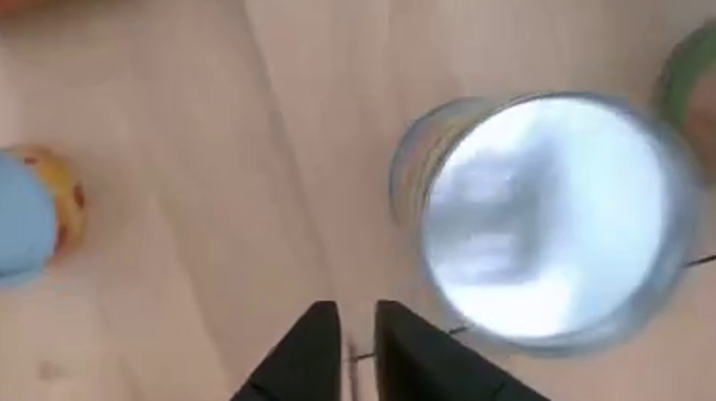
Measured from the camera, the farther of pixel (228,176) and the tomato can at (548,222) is pixel (228,176).
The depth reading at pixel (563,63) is 25 cm.
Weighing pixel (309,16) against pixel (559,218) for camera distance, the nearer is pixel (559,218).
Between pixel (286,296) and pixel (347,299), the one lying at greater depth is pixel (286,296).
